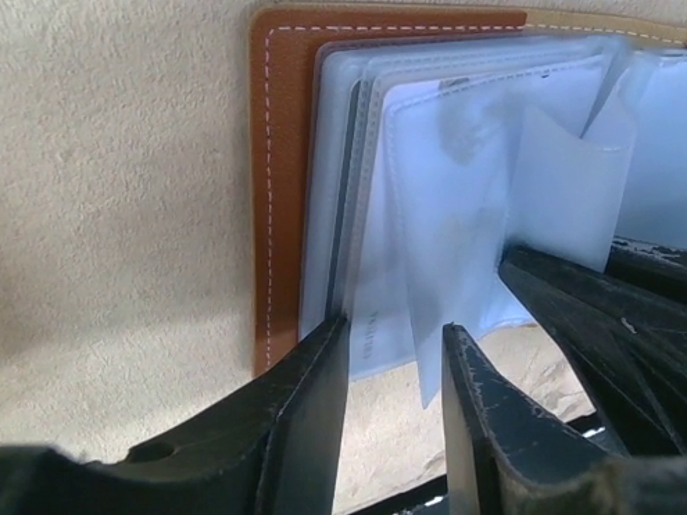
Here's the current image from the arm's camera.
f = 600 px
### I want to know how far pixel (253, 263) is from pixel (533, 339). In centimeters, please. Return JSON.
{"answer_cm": 11.6}

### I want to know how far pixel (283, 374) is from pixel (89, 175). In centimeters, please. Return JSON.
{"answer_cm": 5.3}

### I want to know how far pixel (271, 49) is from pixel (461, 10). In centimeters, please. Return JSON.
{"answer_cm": 3.9}

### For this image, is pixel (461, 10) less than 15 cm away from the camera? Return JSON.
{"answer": true}

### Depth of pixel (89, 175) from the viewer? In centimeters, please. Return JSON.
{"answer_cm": 11.9}

